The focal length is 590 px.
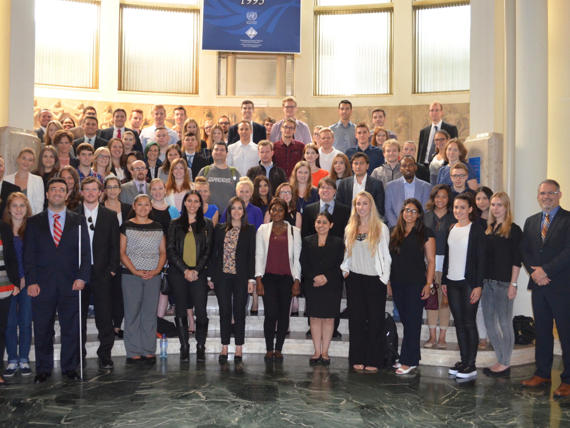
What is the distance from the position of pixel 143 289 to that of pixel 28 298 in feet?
3.69

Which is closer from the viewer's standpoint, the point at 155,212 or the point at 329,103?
the point at 155,212

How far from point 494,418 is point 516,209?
3875 mm

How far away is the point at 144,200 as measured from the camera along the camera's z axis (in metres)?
5.99

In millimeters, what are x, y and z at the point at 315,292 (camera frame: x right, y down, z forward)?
(309, 804, 6094)

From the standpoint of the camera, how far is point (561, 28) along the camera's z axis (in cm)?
808

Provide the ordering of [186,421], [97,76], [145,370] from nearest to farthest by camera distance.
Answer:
[186,421] → [145,370] → [97,76]

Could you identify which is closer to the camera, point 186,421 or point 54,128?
point 186,421

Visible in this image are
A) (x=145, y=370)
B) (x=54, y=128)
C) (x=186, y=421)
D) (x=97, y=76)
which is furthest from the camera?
(x=97, y=76)

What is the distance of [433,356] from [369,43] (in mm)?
10266

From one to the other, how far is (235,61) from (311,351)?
9.80 m

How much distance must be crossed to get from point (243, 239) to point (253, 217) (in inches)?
21.0

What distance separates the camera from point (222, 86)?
14.6m

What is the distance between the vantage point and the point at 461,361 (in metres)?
5.96

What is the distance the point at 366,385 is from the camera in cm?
538

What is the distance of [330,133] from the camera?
324 inches

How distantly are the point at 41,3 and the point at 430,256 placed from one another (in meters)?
11.7

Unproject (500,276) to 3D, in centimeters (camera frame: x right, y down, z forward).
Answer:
(209, 61, 581)

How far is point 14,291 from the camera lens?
5111 millimetres

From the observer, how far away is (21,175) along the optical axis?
6.41 m

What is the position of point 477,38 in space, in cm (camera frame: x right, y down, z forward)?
(268, -244, 837)

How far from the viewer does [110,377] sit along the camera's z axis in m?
5.44

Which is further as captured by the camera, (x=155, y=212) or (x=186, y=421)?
(x=155, y=212)
